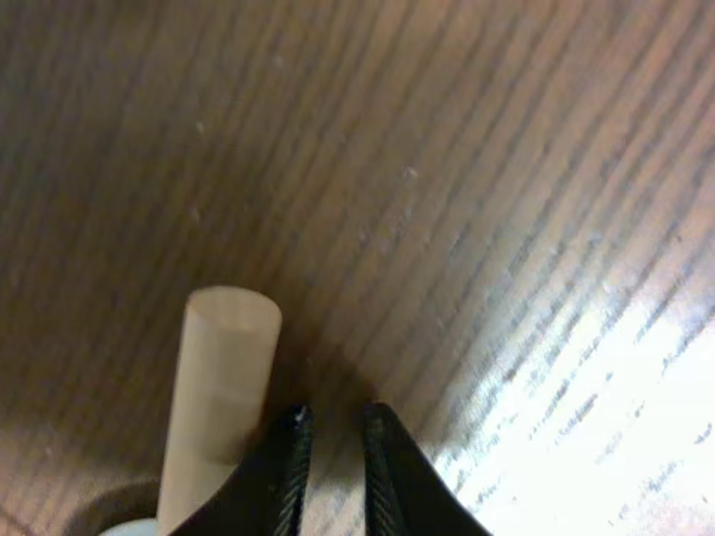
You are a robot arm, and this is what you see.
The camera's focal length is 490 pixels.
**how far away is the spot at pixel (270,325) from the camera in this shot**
Maybe 9.0 centimetres.

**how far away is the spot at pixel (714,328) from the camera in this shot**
Maybe 9.3 centimetres.

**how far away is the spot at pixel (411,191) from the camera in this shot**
Maybe 8.8 centimetres.

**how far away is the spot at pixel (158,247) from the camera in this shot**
Maybe 9.0 centimetres.

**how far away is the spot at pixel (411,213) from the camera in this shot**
Maybe 8.9 centimetres.

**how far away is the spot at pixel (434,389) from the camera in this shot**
Maybe 9.5 centimetres.

